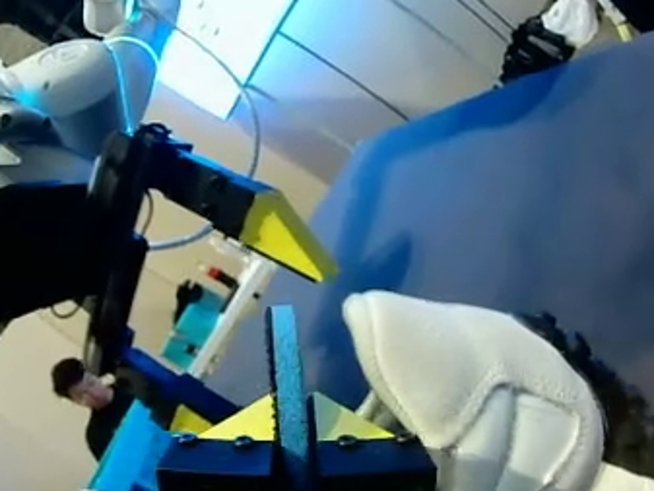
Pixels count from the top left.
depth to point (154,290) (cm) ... 207.3
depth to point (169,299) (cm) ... 208.6
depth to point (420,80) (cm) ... 206.9
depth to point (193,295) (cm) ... 193.8
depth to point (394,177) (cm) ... 57.0
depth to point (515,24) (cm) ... 201.4
